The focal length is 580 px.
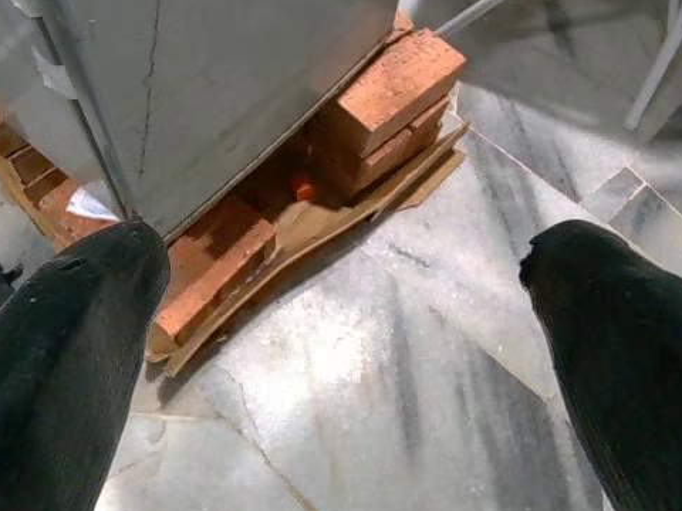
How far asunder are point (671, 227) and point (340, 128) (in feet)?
1.93

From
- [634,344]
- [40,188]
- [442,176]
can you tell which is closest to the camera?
[634,344]

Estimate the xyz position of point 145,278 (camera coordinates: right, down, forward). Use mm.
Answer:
(-32, 4, 94)

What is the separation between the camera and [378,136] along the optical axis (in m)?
0.77

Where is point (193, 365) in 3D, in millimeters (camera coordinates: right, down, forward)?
(-199, 147, 776)

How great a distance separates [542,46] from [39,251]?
969 mm

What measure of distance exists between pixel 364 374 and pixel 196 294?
0.25 meters

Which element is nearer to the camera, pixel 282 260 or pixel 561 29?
pixel 282 260

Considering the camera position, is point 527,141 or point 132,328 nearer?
point 132,328

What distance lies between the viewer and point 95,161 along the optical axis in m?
0.47

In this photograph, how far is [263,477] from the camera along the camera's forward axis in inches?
28.87

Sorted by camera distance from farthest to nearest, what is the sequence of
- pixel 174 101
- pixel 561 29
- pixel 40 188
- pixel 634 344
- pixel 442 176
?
pixel 561 29 > pixel 442 176 > pixel 40 188 > pixel 174 101 > pixel 634 344

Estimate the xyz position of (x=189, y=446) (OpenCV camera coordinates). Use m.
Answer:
(-0.192, 0.240, 0.735)

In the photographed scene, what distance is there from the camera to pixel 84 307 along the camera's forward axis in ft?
0.23

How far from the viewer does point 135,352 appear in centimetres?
8.5

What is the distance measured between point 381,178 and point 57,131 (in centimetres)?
50.2

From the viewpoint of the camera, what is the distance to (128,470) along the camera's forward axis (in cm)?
71.3

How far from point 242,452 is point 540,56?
2.917ft

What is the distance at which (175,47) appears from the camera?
1.373 ft

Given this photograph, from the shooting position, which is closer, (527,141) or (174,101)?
(174,101)

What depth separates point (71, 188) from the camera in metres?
0.63

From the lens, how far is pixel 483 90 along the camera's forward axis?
1.05m

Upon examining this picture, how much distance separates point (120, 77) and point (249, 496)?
0.54 meters
